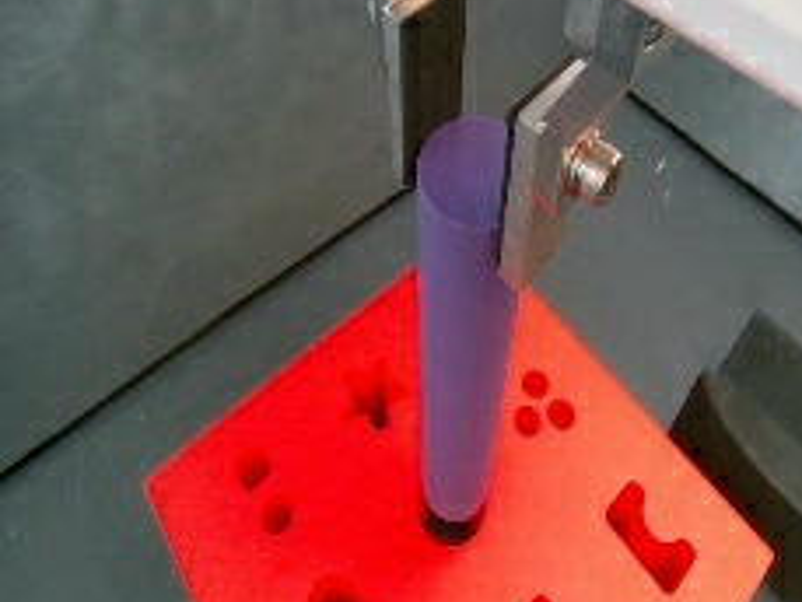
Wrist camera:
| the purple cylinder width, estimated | 2.7 cm |
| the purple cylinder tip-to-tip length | 14.0 cm |
